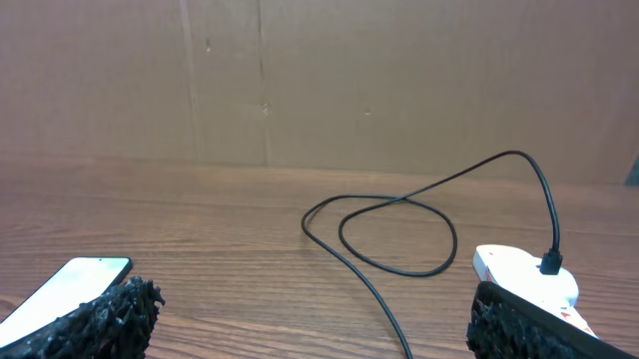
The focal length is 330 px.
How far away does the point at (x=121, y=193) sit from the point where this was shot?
54.6 cm
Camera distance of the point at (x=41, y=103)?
66.4 cm
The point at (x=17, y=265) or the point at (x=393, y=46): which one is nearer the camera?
the point at (x=17, y=265)
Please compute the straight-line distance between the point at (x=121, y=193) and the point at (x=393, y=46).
52.2 cm
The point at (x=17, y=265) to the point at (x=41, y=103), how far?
44.1 cm
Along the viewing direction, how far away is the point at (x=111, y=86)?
62.9 cm
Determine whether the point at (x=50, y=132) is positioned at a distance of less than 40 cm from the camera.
nope
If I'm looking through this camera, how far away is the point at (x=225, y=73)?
59.1 cm
